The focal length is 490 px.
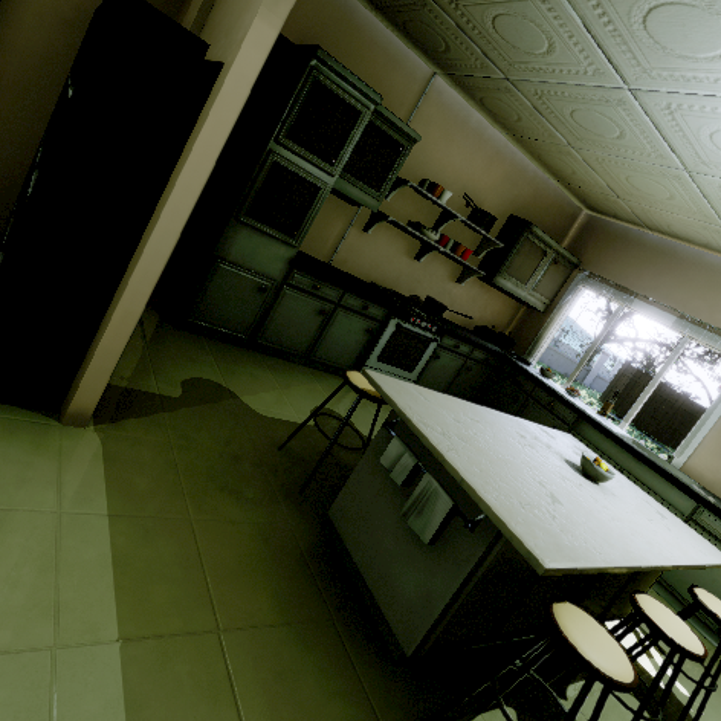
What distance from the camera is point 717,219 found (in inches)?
153

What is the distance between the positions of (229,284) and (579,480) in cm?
265

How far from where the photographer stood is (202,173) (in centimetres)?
187

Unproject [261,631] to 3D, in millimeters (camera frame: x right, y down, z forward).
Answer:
(-350, 942, 1831)

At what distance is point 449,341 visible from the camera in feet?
16.9

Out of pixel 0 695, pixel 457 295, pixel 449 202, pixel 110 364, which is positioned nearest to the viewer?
pixel 0 695

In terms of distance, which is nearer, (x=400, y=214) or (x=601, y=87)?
(x=601, y=87)

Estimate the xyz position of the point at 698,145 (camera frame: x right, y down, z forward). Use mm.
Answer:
(2078, -1329, 2912)

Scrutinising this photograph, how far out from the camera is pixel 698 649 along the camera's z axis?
6.70ft

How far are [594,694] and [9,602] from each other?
8.47ft

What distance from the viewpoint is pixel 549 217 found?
5.67 m

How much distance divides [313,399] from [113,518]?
2.09 metres

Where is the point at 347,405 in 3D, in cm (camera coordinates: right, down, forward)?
(-11, 35, 415)

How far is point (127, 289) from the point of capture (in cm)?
197

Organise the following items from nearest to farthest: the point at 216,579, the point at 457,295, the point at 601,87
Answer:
the point at 216,579, the point at 601,87, the point at 457,295

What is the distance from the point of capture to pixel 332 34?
139 inches

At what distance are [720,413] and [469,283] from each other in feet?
8.63

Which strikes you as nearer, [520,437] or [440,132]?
[520,437]

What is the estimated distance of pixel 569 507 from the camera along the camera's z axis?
216 centimetres

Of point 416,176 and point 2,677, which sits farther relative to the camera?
point 416,176

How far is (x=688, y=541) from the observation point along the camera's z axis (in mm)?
2740

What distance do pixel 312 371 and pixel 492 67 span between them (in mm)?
2822

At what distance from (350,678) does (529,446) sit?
1.44 metres
